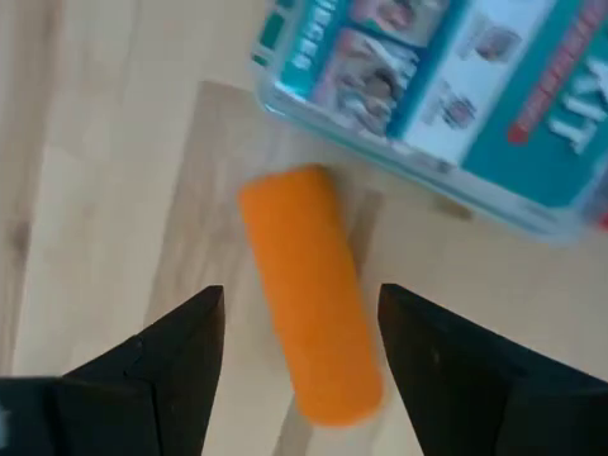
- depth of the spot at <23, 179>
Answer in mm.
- Approx. 235 mm
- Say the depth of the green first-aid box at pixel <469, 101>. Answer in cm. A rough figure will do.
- Approx. 13 cm
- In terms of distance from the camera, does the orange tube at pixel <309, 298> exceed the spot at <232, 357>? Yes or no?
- No
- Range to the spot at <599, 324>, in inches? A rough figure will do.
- Approx. 7 in
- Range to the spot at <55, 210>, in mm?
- Approx. 232 mm
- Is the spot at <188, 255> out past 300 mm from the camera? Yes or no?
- No
